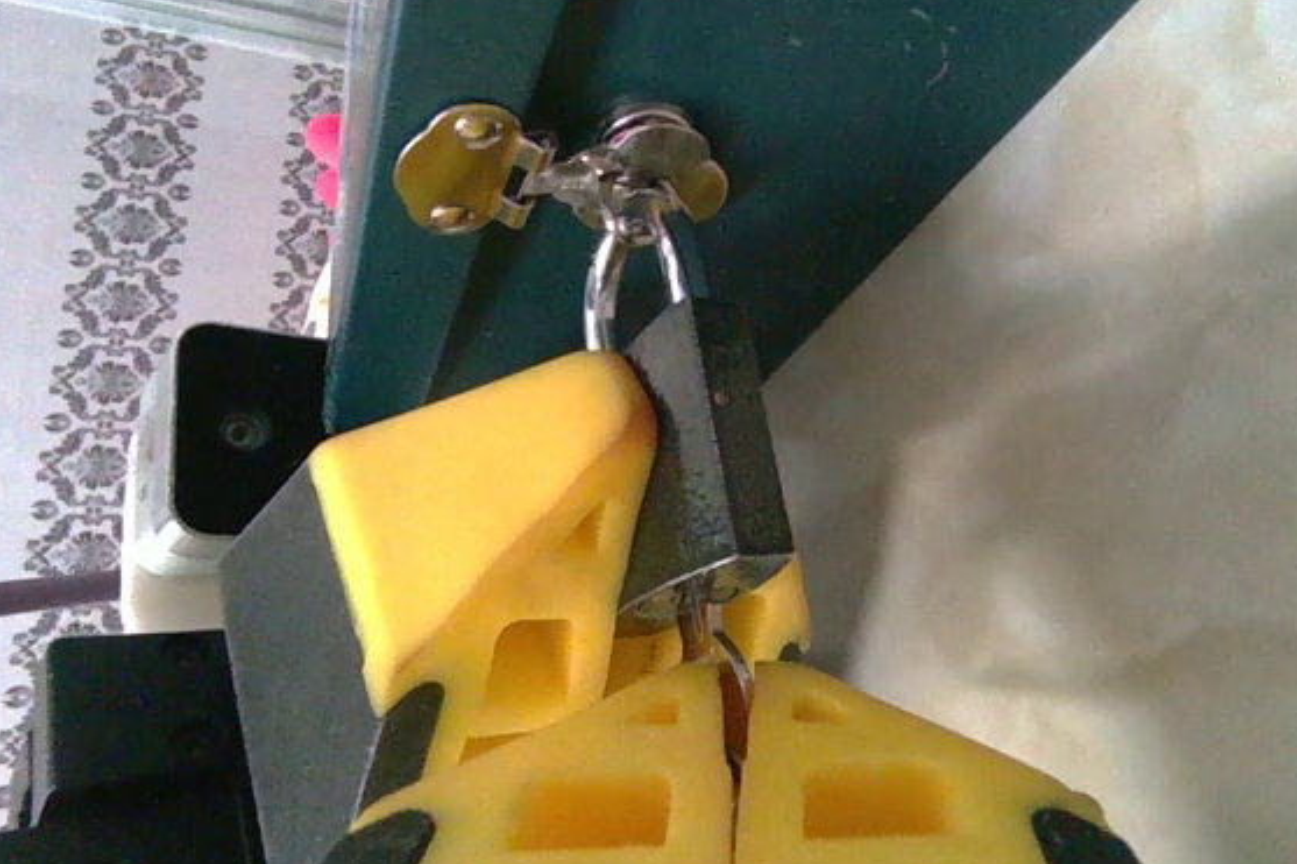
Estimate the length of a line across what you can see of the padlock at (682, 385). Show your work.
Real span ≈ 4.7 cm
Endpoints: (660, 193), (708, 603)
Span in the image = √((708 - 660)² + (603 - 193)²) = 413 px
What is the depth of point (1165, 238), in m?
0.09
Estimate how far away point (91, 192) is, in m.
0.67
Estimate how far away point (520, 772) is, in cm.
7.0
